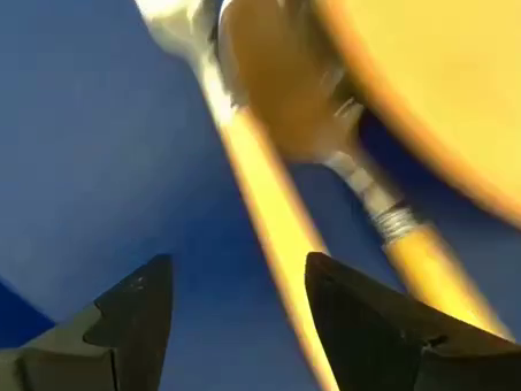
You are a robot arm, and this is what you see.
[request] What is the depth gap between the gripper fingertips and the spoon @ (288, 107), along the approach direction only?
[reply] Looking down the gripper's axis, the fingertips are behind the spoon @ (288, 107) by 0.036 meters.
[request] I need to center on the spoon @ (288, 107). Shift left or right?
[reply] Relative to the end effector, the spoon @ (288, 107) falls on the right.
